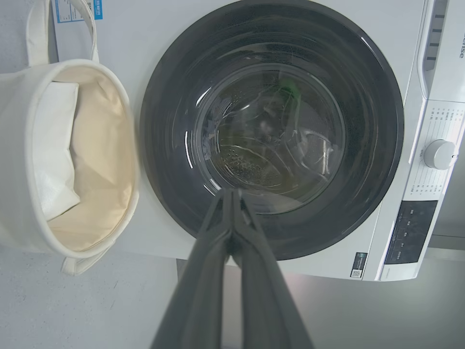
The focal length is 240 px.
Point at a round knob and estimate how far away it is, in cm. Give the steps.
Pixel: (439, 154)
Opposite edges: (423, 149), (452, 158)
Size in pixels = sqrt((452 - 423)^2 + (158 - 149)^2) = 30 px
Physical size: about 5.3 cm
Distance = focal length * physical size / size in pixels = 240 * 5.3 / 30 = 42.4 cm
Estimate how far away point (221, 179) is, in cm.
51.2
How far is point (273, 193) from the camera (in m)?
0.503
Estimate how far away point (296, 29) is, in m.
0.392
